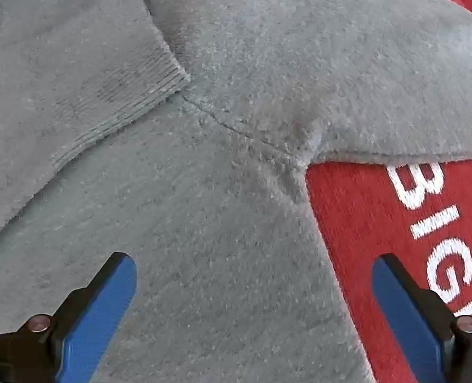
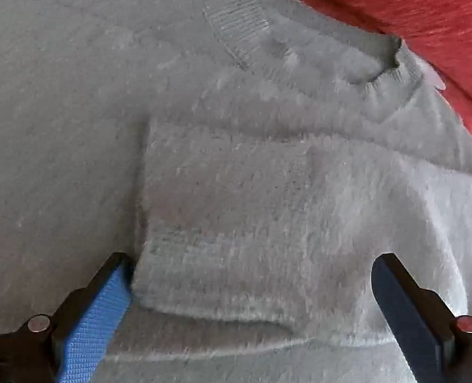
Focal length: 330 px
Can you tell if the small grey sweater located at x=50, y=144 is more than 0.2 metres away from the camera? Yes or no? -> No
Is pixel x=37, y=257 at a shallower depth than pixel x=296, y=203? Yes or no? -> Yes
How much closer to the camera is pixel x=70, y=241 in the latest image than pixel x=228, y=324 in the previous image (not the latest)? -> 0.021 metres
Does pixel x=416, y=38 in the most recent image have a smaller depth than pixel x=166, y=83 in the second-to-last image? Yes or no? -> No
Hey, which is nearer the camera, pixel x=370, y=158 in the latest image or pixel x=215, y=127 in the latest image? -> Pixel x=215, y=127 in the latest image
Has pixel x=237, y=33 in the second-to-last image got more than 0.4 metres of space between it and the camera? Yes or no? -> No
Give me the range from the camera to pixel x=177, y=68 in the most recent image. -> 0.142 metres
